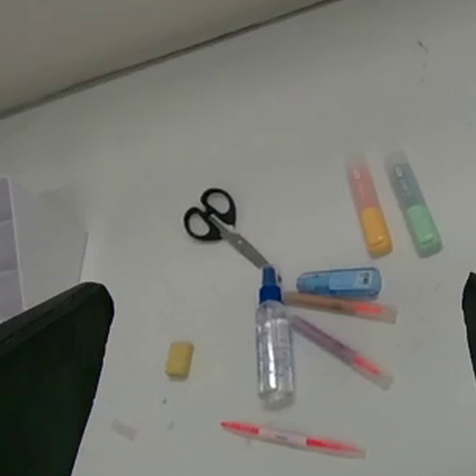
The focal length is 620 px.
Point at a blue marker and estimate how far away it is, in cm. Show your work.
Pixel: (340, 282)
Edges: (296, 283), (381, 283)
Span in the image = 381 - 296 = 85 px
True span ≈ 8.6 cm
Depth = focal length · true span / span in the image = 620 · 8.6 / 85 = 62.7 cm
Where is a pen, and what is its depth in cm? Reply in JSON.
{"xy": [364, 365], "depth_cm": 55.1}
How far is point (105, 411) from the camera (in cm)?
64.8
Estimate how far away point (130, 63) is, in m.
0.937
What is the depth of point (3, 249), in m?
0.725
